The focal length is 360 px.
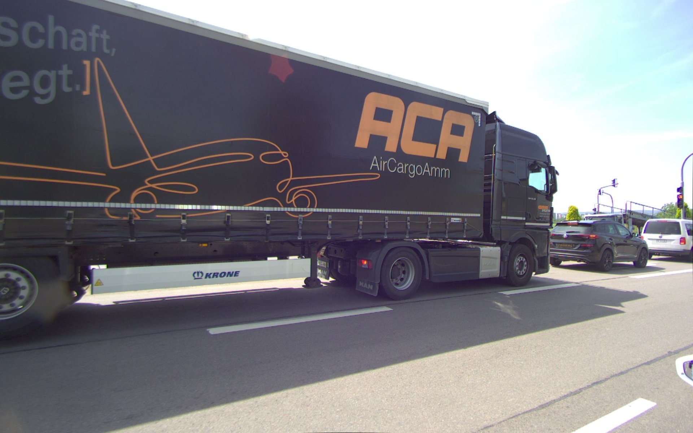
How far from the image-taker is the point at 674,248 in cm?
1550

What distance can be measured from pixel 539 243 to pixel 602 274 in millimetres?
3173

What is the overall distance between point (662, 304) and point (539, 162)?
12.1ft

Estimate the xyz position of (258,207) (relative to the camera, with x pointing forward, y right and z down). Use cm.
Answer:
(521, -133, -16)

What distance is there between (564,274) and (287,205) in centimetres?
870

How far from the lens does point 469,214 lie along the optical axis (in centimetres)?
755

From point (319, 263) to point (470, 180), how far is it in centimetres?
374

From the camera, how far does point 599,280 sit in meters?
9.34

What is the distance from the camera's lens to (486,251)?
7871 mm

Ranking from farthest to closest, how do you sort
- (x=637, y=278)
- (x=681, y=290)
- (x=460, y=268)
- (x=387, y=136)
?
(x=637, y=278), (x=681, y=290), (x=460, y=268), (x=387, y=136)

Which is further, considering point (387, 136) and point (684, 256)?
point (684, 256)

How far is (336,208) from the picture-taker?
5.91 meters

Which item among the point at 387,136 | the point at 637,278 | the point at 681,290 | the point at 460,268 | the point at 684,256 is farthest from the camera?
the point at 684,256

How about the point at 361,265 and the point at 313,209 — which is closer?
the point at 313,209

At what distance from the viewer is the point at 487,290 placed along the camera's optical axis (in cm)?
763

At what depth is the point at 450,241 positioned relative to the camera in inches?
349

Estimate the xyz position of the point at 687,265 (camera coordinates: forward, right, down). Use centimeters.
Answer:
(1307, 1244, 165)

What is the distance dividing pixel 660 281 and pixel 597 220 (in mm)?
25853

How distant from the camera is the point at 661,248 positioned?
15.9 meters

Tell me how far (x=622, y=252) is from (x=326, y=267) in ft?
36.7

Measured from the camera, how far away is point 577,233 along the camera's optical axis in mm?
11736

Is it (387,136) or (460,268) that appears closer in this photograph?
(387,136)

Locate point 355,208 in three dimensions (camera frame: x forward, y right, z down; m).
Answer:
(6.09, 0.11, -0.17)
